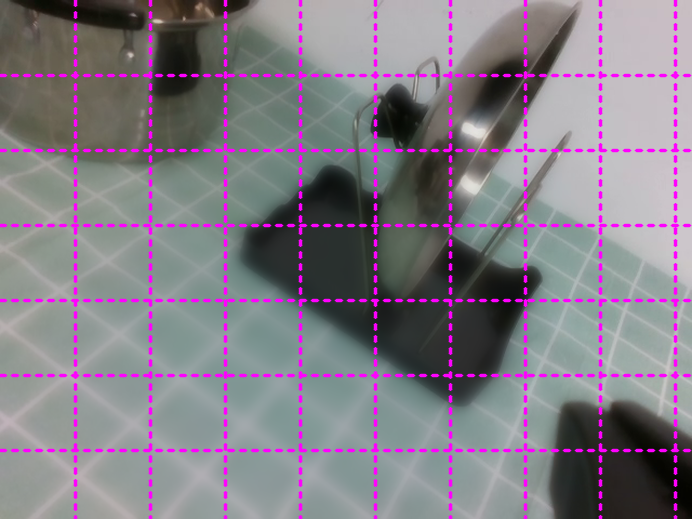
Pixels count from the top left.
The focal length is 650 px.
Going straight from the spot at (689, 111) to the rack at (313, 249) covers 33.5cm.
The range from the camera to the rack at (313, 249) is 50.8cm.
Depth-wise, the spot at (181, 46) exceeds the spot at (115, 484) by 10.4cm.
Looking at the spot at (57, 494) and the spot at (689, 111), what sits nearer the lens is the spot at (57, 494).
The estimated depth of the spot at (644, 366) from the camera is 53.7cm.
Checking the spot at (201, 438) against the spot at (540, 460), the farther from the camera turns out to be the spot at (540, 460).
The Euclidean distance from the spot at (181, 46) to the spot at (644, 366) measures 43.1cm.
